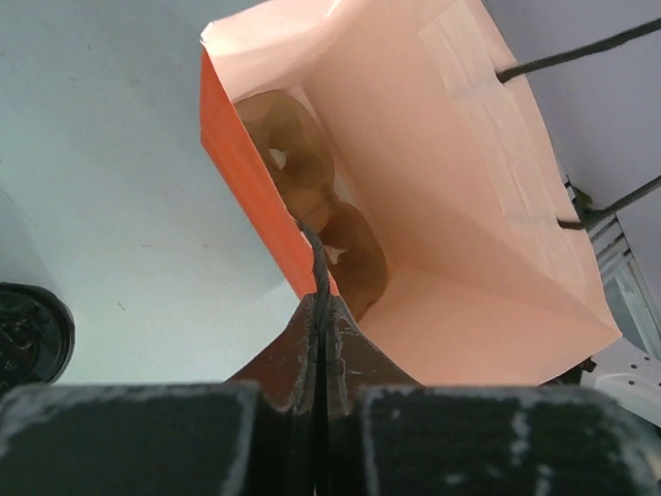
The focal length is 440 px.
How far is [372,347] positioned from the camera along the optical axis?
96 millimetres

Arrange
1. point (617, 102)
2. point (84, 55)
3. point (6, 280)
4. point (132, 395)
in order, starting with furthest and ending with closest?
point (617, 102) → point (84, 55) → point (6, 280) → point (132, 395)

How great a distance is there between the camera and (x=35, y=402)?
3.3 cm

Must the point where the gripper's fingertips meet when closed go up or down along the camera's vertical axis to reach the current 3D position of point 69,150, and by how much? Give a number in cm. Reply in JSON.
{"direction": "up", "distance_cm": 11.6}

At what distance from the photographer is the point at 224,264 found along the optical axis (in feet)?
1.621

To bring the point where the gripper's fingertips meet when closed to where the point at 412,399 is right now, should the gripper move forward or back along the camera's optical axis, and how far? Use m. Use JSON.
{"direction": "back", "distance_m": 0.116}

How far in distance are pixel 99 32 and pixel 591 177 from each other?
0.740 m

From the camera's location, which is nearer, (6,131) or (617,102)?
(6,131)

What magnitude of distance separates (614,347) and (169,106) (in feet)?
1.816

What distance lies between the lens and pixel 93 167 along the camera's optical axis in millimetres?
449

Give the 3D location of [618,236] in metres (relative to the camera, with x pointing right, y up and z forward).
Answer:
(0.482, 0.020, 0.740)

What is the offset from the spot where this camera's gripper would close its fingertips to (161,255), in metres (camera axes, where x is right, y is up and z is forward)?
(-0.177, 0.010, 0.320)

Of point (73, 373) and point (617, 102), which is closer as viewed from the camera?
point (73, 373)

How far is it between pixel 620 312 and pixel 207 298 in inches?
26.06

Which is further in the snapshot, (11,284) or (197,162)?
(197,162)

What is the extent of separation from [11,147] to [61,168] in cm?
4.6

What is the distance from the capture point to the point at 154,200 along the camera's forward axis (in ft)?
1.539

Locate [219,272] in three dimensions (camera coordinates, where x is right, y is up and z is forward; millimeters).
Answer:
(-123, -27, 491)

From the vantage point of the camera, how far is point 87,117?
0.449 m

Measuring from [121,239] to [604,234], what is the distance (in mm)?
721

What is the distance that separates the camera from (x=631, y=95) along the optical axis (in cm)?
62.4

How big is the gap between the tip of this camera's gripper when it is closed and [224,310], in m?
0.364

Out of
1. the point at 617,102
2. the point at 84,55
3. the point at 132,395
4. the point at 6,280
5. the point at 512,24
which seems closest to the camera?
the point at 132,395

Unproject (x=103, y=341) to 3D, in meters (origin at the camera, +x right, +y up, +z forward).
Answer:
(-0.229, -0.094, 0.444)

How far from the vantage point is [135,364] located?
0.454m

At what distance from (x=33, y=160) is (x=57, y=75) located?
0.090 metres

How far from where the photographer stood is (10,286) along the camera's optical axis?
323 millimetres
